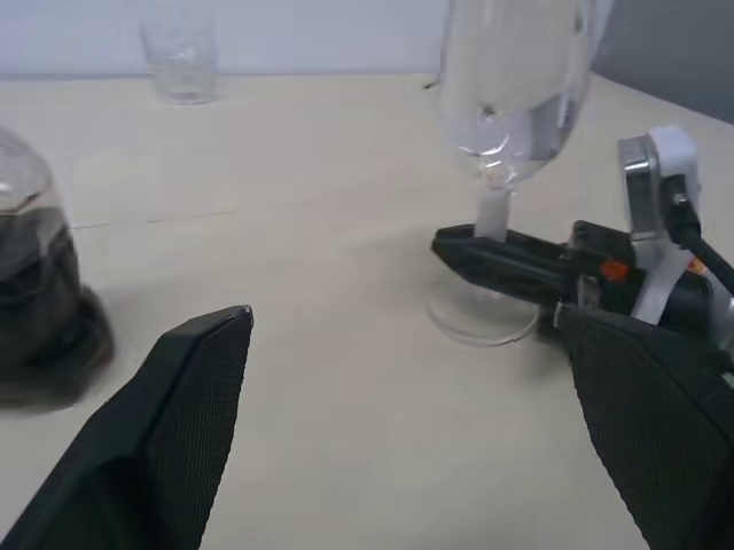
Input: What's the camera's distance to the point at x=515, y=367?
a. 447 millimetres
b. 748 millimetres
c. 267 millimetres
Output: c.
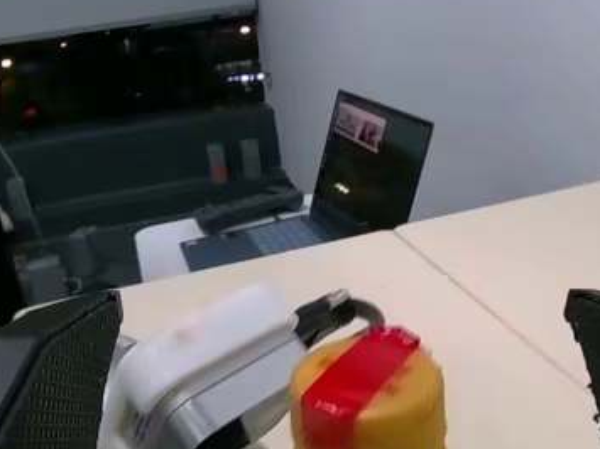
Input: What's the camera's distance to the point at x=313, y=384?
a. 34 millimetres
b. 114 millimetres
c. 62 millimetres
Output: b.
